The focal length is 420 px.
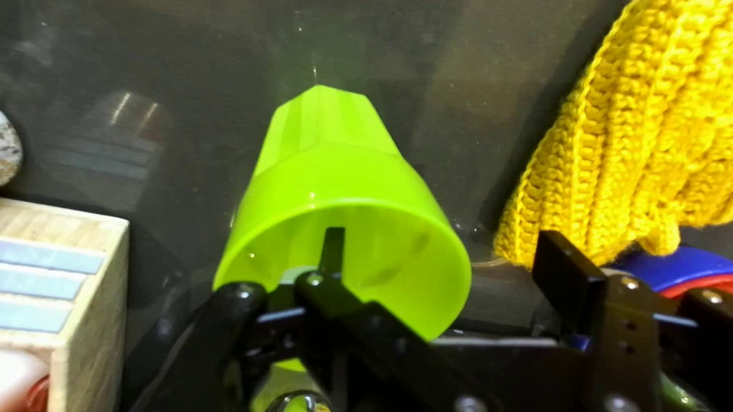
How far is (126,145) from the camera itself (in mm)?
218

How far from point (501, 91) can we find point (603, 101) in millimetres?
49

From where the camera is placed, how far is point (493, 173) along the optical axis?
25.6cm

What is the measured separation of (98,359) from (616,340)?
0.250 m

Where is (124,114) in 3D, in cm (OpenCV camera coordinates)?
(-12.0, -4.5, 20.8)

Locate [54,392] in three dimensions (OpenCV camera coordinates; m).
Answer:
(-0.136, 0.081, 0.183)

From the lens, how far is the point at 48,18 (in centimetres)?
17.9

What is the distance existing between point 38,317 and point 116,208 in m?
0.077

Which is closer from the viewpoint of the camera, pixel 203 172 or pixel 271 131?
pixel 271 131

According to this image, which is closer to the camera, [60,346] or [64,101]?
[60,346]

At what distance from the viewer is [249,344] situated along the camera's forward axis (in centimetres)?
10.3

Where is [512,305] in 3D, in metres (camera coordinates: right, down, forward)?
(0.118, 0.080, 0.339)

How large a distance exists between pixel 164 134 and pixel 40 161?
0.066m

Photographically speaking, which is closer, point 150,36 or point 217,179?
point 150,36

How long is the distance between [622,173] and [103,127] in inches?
10.38

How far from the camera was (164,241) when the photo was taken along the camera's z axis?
25.7 centimetres

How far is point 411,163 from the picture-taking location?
24.4cm

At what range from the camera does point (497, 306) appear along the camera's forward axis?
337 millimetres

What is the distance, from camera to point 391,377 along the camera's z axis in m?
0.080

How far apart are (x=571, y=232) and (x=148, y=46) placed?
9.26 inches

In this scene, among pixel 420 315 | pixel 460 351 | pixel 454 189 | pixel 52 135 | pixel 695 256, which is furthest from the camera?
pixel 695 256

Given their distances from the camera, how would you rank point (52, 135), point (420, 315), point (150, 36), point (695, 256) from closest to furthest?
point (420, 315)
point (150, 36)
point (52, 135)
point (695, 256)

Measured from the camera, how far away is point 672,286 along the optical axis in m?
0.273
